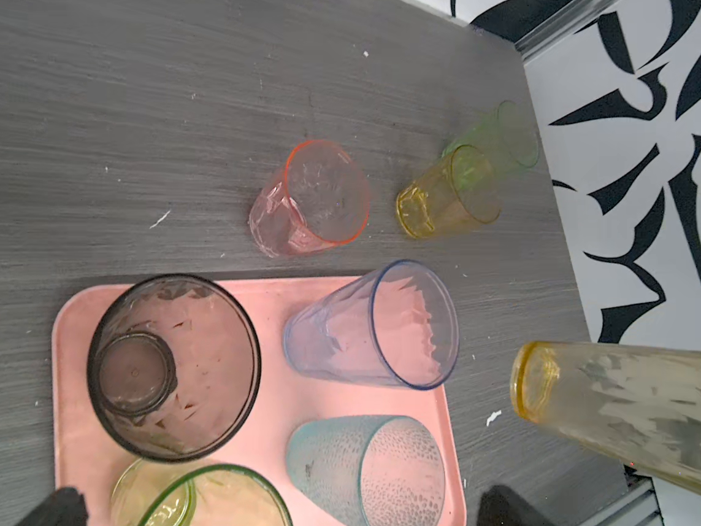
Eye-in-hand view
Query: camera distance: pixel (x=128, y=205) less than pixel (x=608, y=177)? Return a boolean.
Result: true
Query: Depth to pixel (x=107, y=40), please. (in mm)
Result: 336 mm from the camera.
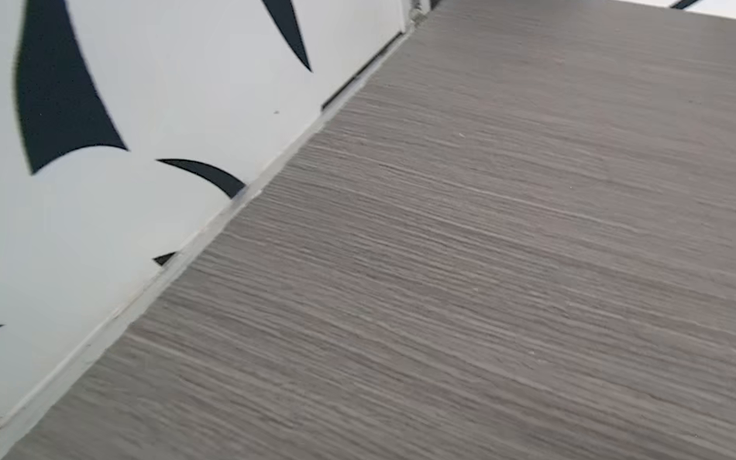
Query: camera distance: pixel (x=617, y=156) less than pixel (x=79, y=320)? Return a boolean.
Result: true
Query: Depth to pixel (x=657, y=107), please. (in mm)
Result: 277 mm from the camera.
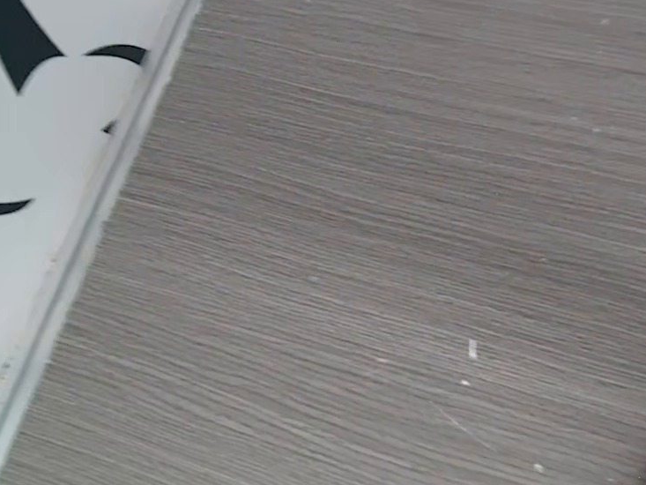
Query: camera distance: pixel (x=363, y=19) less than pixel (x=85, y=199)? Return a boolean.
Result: true
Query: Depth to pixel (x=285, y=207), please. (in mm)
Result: 377 mm from the camera.
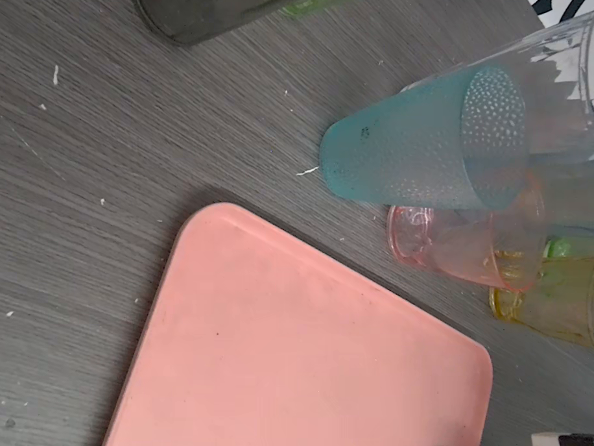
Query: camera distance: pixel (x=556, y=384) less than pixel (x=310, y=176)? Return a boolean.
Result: false
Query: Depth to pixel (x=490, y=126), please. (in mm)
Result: 275 mm from the camera.
